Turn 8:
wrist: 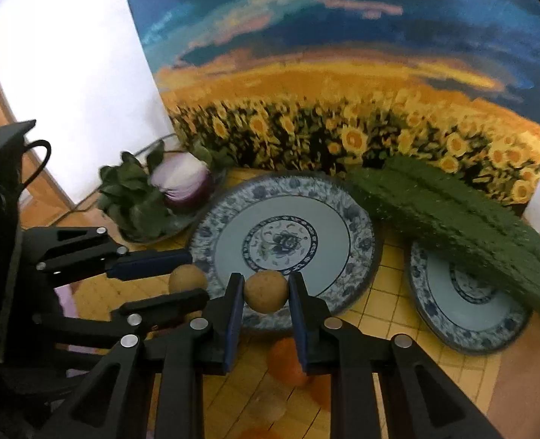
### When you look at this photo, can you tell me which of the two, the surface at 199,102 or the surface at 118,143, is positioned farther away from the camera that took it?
The surface at 118,143, by depth.

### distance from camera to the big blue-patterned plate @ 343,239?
Looks like 191 mm.

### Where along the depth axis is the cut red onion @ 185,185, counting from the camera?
Roughly 235 mm from the viewpoint.

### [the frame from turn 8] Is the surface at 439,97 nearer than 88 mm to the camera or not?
No.

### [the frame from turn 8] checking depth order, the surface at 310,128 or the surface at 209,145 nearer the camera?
That's the surface at 310,128.

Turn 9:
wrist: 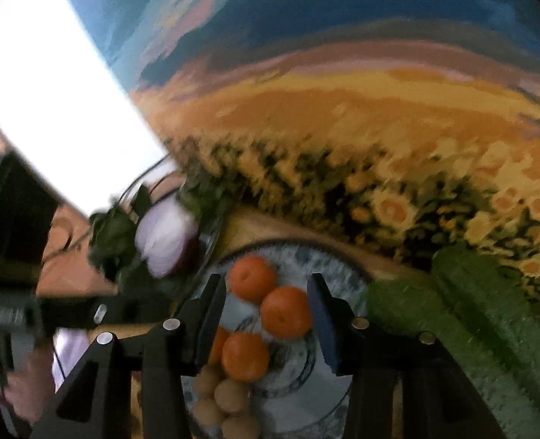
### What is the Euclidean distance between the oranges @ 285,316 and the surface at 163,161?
Straight line: 355 mm.

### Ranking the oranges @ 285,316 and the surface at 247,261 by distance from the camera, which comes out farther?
The surface at 247,261 is further away.

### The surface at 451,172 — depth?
Maybe 75 mm.

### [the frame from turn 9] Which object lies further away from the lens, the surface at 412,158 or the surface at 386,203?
That would be the surface at 386,203.

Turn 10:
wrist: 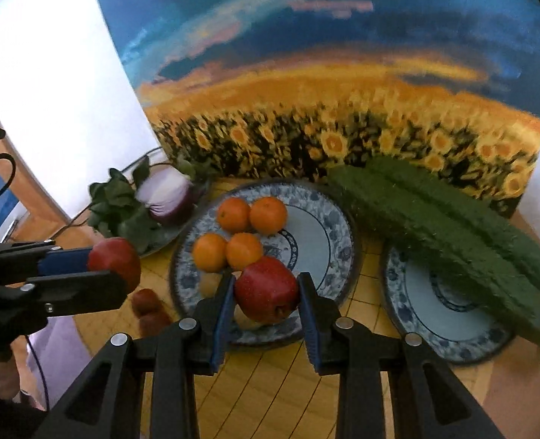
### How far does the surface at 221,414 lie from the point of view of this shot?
Roughly 124 mm from the viewpoint.

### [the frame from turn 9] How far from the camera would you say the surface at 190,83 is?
I'd say 132 mm.

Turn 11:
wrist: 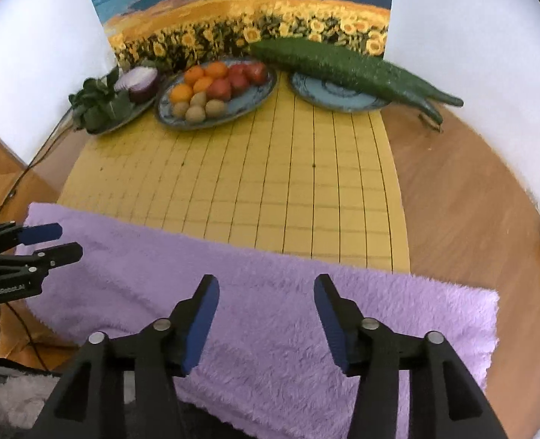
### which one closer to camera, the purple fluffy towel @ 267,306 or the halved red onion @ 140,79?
The purple fluffy towel is in front.

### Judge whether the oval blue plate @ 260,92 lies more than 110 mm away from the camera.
Yes.

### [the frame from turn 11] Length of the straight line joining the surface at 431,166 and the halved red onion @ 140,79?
approx 417 mm

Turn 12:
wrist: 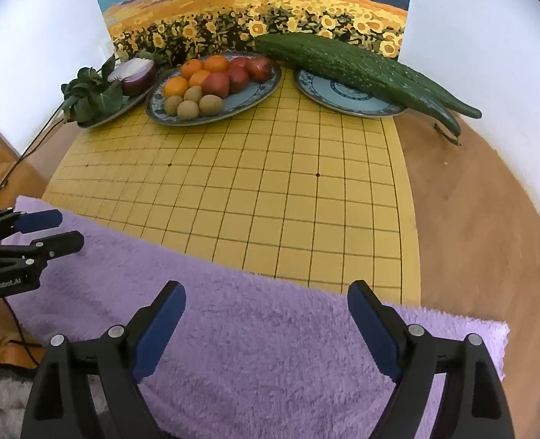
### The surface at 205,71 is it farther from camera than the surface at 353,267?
Yes.

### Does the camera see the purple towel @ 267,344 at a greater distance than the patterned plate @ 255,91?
No.

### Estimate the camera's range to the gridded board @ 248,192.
Depth: 189 mm.

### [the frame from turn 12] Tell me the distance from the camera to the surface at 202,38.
Close to 274 mm.

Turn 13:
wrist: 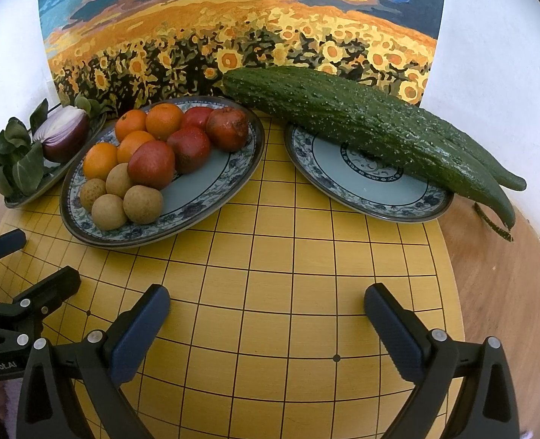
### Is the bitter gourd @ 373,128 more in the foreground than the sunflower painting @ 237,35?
Yes.

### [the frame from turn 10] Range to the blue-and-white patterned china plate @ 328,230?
I'd estimate 201 mm.

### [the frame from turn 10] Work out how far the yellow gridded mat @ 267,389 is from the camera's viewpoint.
It's 133 mm away.

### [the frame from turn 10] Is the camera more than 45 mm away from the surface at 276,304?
Yes.

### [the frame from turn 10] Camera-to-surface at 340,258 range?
Its depth is about 177 mm.

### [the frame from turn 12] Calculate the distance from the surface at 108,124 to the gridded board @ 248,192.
Close to 264 mm.

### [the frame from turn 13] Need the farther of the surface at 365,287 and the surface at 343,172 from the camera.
The surface at 343,172, it's more distant.

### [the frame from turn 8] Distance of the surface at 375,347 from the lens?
It's 65 mm away.

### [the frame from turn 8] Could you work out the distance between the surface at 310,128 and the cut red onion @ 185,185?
Approximately 145 mm.

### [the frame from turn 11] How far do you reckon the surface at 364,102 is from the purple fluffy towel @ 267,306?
263 mm or so.

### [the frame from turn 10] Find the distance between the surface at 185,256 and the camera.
Maybe 218 mm.

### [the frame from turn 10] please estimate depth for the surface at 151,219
Looks like 242 mm.

